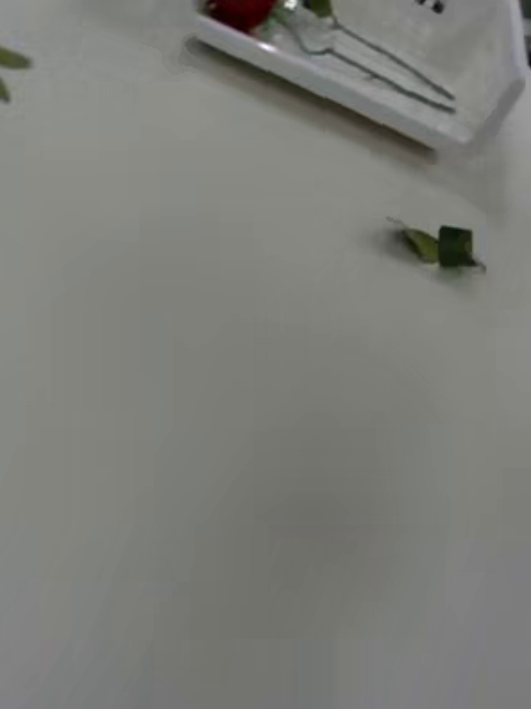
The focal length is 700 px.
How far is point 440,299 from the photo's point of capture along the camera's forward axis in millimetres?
623

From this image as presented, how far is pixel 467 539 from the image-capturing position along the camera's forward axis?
0.479 m

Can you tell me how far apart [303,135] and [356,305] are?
0.732 feet

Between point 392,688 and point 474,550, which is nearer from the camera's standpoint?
point 392,688

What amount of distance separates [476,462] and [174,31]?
1.772 ft

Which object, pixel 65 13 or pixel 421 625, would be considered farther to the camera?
pixel 65 13

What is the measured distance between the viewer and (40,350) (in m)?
0.440

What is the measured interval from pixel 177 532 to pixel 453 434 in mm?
231

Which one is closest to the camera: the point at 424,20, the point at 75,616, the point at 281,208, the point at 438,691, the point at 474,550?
the point at 75,616

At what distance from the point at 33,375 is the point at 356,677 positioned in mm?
254

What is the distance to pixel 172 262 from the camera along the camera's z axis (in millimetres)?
529

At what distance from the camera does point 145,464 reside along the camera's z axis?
0.423 meters

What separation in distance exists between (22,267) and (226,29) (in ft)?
1.240

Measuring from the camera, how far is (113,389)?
44.4 cm

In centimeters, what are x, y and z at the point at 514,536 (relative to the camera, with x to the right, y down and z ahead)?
(16.9, 12.3, 49.7)

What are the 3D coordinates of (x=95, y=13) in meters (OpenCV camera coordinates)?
(-0.178, -0.357, 0.699)

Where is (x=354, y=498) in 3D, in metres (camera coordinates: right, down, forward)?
(0.057, 0.092, 0.464)

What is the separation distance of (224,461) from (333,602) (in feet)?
0.340

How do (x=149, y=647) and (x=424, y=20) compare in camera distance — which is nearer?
(x=149, y=647)

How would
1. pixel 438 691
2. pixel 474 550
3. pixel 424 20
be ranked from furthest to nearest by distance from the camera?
pixel 424 20, pixel 474 550, pixel 438 691

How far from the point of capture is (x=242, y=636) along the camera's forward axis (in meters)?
0.387

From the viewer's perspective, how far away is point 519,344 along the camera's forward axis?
625 millimetres

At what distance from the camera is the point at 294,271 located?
57.3cm
